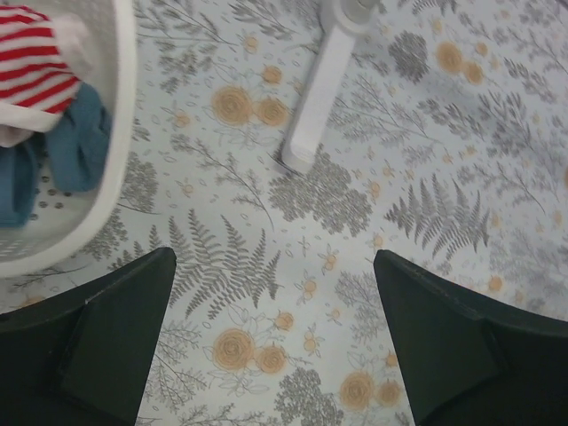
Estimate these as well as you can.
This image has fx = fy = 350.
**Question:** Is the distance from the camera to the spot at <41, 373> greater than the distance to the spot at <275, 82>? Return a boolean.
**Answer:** false

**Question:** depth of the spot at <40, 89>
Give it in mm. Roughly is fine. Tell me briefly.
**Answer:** I'd say 204 millimeters.

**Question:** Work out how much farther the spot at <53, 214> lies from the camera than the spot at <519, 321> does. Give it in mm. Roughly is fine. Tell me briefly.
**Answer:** Around 212 millimeters, I think.

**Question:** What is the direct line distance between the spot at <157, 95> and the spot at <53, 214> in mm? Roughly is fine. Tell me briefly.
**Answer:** Roughly 139 millimeters in a straight line.

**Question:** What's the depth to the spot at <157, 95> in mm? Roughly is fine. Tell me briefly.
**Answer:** Close to 324 millimeters.

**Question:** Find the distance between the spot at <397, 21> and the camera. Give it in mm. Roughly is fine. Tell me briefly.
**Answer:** Estimated at 412 millimeters.

